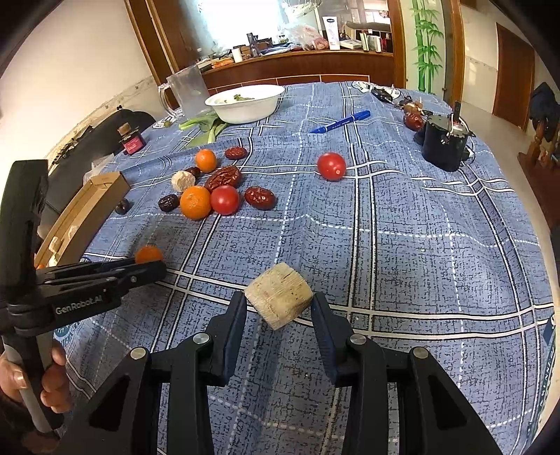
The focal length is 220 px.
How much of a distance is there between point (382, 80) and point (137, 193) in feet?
2.98

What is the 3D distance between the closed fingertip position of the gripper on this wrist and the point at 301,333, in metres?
0.03

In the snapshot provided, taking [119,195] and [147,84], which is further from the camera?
[147,84]

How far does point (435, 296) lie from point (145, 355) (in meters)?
0.17

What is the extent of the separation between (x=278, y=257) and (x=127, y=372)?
0.453 feet

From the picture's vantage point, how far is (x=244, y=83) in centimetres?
82.8

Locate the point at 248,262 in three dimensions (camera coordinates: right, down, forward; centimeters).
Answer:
(-2.3, 1.7, 17.6)

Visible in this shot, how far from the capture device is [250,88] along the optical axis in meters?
0.38

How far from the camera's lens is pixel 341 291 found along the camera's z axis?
145 millimetres

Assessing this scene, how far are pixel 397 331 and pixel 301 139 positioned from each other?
0.25 meters

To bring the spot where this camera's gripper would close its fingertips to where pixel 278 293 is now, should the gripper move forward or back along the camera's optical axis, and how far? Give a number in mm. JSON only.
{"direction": "back", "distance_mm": 21}

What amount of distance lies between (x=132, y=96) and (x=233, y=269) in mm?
1792

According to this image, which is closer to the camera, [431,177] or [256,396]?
[256,396]

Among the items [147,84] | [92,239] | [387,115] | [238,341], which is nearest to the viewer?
[238,341]

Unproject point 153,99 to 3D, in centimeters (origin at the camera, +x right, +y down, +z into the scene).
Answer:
(-98.4, -113.1, 122.6)

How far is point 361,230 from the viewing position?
0.562ft

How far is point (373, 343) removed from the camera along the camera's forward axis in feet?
0.23

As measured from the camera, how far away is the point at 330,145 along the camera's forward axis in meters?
0.25

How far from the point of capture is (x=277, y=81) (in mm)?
763

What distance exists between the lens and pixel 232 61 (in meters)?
0.78

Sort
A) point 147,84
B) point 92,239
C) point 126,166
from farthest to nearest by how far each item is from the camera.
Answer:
point 147,84, point 126,166, point 92,239

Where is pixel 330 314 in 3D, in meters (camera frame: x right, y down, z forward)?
(0.025, 0.034, 0.093)

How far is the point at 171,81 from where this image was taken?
34.8 cm

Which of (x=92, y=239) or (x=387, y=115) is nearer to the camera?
(x=92, y=239)

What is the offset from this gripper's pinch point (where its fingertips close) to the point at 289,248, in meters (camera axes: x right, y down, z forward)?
(0.010, -0.031, 0.045)

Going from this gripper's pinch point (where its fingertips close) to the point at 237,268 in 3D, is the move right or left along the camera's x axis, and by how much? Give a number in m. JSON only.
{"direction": "left", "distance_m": 0.033}

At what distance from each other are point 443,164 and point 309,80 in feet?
2.60
